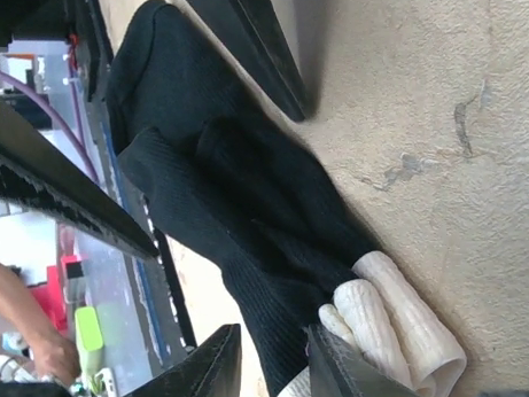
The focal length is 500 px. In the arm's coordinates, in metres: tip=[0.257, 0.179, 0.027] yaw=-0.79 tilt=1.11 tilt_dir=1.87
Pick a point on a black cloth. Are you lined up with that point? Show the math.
Black cloth: at (236, 186)
Spot straight below the gripper: (297, 324)
Error right in the picture ≈ -0.045 m
Error up in the picture ≈ 0.033 m
Picture right, in the arm's axes = (cos(yaw), sin(yaw)) = (cos(-0.79), sin(-0.79)) = (0.704, -0.710)
Picture up, in the arm's axes = (-sin(yaw), cos(yaw)) = (0.710, 0.704)
Move = error right × picture right + error up × picture up = -0.045 × (0.704, -0.710) + 0.033 × (0.710, 0.704) = (-0.008, 0.055) m
Goal = tip + move = (0.257, 0.179) + (-0.008, 0.055) = (0.249, 0.234) m
Length of the move = √((-0.008)² + 0.055²) = 0.056 m
Lined up (within 0.02 m)? 0.056 ≥ 0.02, so no
